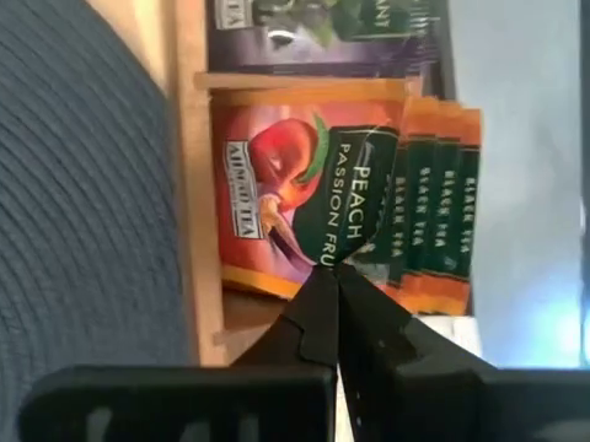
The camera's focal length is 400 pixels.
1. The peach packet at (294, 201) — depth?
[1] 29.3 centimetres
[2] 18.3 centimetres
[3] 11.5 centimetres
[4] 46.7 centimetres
[3] 11.5 centimetres
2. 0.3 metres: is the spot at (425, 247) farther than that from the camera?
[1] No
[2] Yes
[1] No
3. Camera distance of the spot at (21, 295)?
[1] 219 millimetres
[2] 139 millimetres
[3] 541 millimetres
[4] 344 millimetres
[2] 139 millimetres
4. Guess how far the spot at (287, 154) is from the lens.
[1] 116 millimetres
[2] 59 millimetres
[1] 116 millimetres
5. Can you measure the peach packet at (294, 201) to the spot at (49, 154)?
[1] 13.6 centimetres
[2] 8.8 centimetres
[2] 8.8 centimetres
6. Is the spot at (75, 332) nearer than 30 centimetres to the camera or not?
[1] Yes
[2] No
[1] Yes
